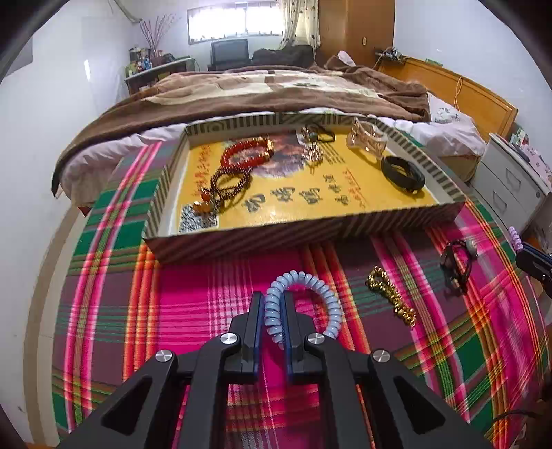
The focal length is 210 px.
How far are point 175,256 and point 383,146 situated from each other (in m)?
0.273

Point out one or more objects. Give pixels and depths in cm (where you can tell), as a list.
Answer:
- tray [276,238]: 15.3 cm
- blue coil band [304,301]

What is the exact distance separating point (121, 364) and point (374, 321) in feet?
0.605

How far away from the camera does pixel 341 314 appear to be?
128 millimetres

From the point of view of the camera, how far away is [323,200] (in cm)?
20.0

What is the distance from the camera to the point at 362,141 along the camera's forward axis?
0.251 metres

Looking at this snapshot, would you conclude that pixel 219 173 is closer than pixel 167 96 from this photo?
Yes

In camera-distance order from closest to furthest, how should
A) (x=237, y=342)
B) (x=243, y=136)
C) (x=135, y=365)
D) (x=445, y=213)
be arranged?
(x=237, y=342)
(x=135, y=365)
(x=445, y=213)
(x=243, y=136)

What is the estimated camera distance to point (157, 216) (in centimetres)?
16.1

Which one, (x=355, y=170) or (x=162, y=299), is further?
(x=355, y=170)

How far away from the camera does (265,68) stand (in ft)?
4.388

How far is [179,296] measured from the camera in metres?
0.142

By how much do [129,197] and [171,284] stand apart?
153mm

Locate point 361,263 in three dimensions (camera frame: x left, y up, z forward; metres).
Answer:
(-0.070, -0.017, 0.160)

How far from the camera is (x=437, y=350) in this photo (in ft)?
0.355

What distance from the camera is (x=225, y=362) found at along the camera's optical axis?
7.0 cm

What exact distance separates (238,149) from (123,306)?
229mm

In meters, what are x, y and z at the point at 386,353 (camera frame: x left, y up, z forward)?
(-0.043, -0.043, 0.065)
